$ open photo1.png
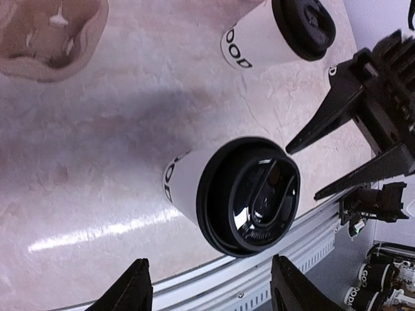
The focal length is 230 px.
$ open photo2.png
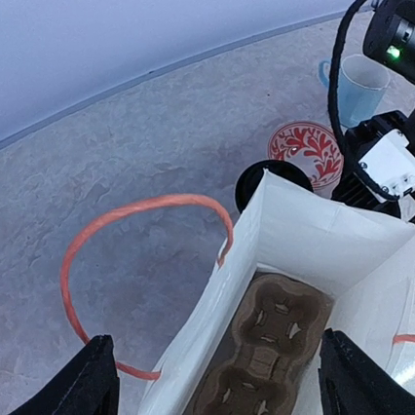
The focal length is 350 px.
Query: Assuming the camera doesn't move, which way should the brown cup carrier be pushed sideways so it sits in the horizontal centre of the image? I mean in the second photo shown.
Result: left
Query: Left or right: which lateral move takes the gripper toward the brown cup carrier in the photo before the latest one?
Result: left
